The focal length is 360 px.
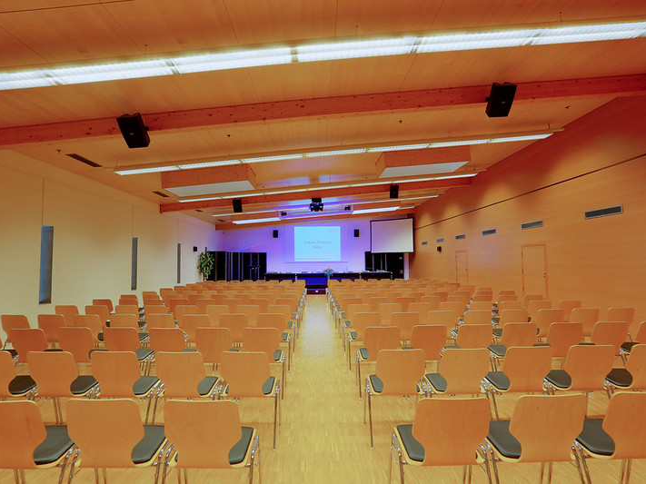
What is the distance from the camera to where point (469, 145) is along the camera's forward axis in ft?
29.9

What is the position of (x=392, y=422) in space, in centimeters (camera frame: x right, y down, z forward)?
(69, 182, 368)

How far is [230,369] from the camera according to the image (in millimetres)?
3228

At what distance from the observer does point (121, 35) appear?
3.82 metres

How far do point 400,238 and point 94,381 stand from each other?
17.4m

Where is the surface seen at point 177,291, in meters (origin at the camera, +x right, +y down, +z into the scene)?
(-4.27, 1.44, 10.61)

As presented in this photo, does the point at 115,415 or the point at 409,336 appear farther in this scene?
the point at 409,336

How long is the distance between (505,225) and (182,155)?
9.00 m

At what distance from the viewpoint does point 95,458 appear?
2.12 metres

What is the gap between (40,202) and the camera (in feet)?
25.9

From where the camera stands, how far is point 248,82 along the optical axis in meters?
4.98

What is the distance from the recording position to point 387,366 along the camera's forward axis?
3.18 metres

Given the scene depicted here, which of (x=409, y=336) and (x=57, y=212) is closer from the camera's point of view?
(x=409, y=336)

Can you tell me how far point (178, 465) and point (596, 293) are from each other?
7917mm

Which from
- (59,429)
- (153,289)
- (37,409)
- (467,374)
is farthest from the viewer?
(153,289)

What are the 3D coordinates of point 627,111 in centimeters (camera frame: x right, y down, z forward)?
(526, -226, 640)

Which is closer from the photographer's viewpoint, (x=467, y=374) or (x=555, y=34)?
(x=467, y=374)

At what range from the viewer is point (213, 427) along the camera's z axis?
2104mm

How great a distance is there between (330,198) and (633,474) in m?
12.3

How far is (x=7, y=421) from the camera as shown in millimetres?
2025

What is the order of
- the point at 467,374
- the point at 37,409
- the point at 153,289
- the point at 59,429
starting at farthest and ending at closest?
the point at 153,289 → the point at 467,374 → the point at 59,429 → the point at 37,409

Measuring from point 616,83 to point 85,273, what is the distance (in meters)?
11.8

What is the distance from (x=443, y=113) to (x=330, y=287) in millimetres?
6558
